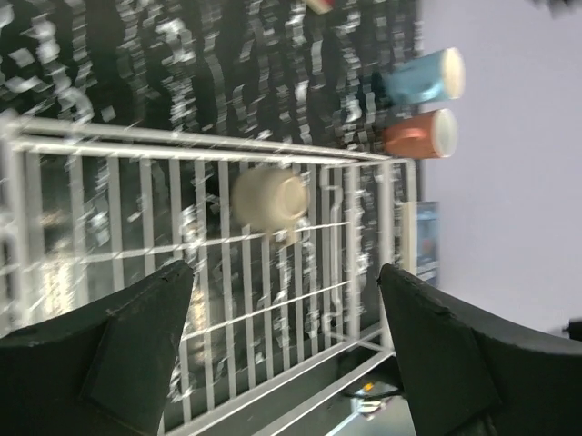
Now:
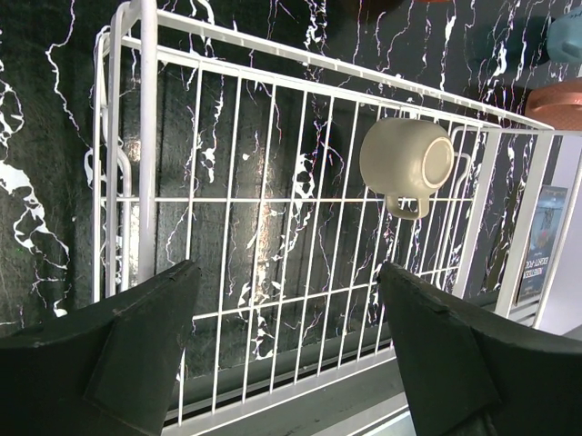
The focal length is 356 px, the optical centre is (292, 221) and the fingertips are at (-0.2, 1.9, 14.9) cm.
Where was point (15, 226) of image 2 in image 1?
out of view
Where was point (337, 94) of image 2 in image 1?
[206, 158]
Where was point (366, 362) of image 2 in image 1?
[276, 380]
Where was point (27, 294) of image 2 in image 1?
out of view
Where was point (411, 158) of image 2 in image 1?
[269, 198]
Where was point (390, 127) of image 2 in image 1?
[254, 176]
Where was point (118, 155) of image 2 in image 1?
[5, 230]
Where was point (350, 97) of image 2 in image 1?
[217, 158]
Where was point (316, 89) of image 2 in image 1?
[185, 156]
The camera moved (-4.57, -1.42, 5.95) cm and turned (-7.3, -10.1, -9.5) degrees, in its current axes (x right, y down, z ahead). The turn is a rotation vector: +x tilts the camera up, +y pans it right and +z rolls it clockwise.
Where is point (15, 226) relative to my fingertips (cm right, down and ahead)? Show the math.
Same point in image 1: out of view, so can't triangulate
Estimated depth ≈ 21.4 cm
Right of the camera ≈ -16.9 cm
Down from the camera ≈ 0.3 cm
From the fingertips = (right, down, depth) - fingertips = (-16.9, 0.3, 21.4) - (-0.2, 1.9, 14.9) = (-16.7, -1.6, 6.5) cm
Between the fingers? no
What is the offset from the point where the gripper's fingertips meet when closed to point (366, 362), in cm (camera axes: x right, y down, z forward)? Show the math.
Same point in image 1: (276, 380)
Lens distortion: small
Corrected for the turn = (276, 380) rotated by (7.3, 10.1, 9.5) degrees = (317, 329)
Parallax in x = 317 - 366 = -49 px
Pixels from centre = 317 - 292 = 25 px
Depth = (focal length · move right - pixels from centre · move ahead) / parallax = (356 · (-4.57) - 25 · 5.95) / (-49) = (-1626.92 - 148.75) / (-49) = -1775.67 / (-49) = 36.2 cm
Right of the camera ≈ 7.6 cm
Down from the camera ≈ 14.6 cm
From the fingertips = (right, down, depth) - fingertips = (7.6, 14.6, 36.2) - (-0.2, 1.9, 14.9) = (7.8, 12.7, 21.3) cm
Between the fingers? no
